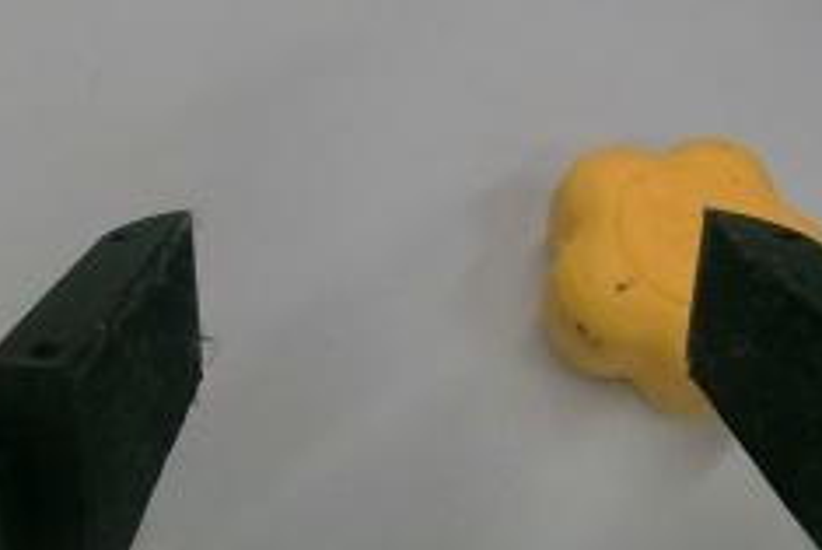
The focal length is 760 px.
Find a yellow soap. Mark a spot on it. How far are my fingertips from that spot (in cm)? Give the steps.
Where the fingertips would meet: pixel (432, 268), depth: about 11.4 cm
Yellow soap: pixel (631, 197), depth: about 16.9 cm
Ahead = object depth - fingertip depth = 16.9 - 11.4 = 5.5 cm
Right of the fingertips: about 4.9 cm
Down from the fingertips: about -1.2 cm
Total distance = sqrt(ahead^2 + right^2 + down^2) = sqrt(5.5^2 + 4.9^2 + (-1.2)^2) = 7.5 cm
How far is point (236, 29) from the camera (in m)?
0.24
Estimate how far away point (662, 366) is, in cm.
16.1
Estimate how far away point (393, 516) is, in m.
0.17
